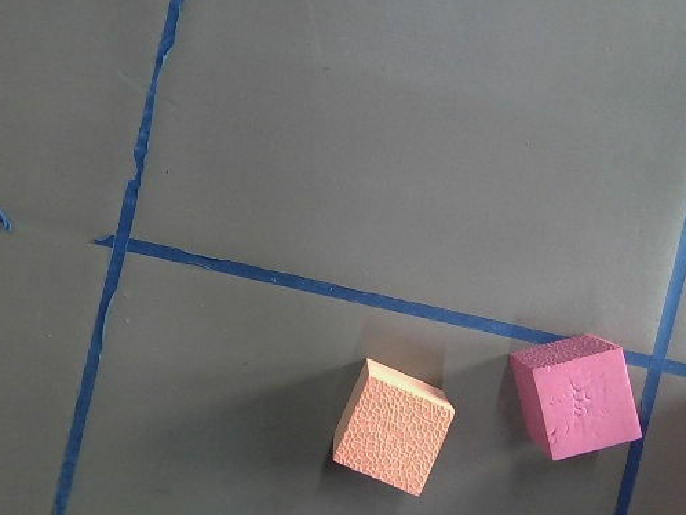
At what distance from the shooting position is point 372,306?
46.3cm

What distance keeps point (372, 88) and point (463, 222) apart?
0.117 metres

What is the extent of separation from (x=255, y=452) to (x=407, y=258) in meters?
0.179

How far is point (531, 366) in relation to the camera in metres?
0.407

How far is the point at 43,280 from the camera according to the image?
464 millimetres

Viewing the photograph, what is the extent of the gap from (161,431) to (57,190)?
18.9 cm

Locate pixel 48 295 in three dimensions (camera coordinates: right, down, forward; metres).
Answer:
(-0.211, 0.027, 0.465)

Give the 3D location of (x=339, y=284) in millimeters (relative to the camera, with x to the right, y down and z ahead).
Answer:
(-2, 20, 463)

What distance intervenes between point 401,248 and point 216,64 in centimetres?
18.8

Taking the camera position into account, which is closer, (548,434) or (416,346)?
(548,434)

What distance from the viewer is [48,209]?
463 millimetres

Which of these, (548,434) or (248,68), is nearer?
(548,434)

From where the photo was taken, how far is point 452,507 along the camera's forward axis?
0.464m

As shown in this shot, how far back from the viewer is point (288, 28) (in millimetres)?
459

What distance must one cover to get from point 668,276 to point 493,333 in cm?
13.5

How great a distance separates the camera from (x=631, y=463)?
463 mm

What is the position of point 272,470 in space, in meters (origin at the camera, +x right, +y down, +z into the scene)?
(-0.052, 0.155, 0.465)

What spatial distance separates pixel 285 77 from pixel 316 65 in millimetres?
24

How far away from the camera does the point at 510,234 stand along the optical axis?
0.461m

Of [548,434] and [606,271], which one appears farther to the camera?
[606,271]

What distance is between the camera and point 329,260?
46.3cm
